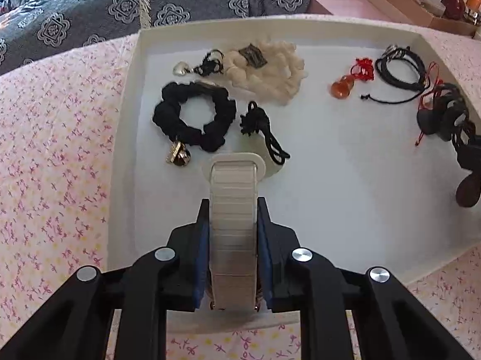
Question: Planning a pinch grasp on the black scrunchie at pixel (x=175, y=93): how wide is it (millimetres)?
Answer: 55 mm

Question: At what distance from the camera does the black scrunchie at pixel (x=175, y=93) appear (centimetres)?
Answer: 19.0 cm

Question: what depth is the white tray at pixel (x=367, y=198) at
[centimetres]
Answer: 16.4 cm

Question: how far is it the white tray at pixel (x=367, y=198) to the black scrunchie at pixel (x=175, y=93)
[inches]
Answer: 6.4 in

